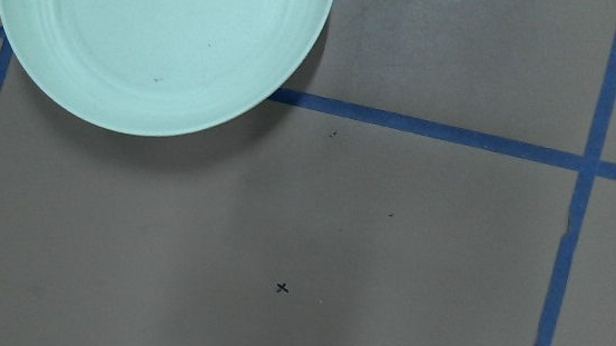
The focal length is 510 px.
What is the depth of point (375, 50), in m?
0.342
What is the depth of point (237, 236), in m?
0.349
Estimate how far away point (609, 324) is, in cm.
32.0
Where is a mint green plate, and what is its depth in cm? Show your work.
Pixel: (143, 55)
Edges: (17, 56), (304, 56)
Span in the image = 304 - 17 = 287 px
True span: about 18.9 cm
Depth = focal length * true span / span in the image = 510 * 18.9 / 287 = 33.6 cm
